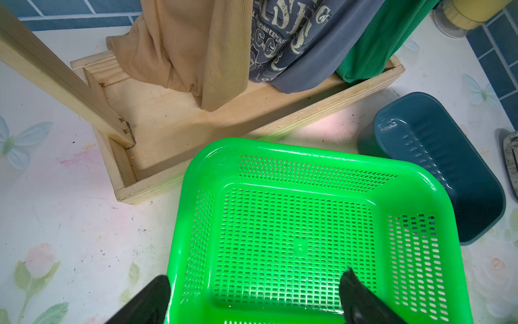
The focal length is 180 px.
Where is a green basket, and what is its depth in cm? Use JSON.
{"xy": [286, 213], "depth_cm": 31.8}
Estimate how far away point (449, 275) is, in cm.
23.3
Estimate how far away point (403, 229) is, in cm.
29.3
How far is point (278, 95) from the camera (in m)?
0.370
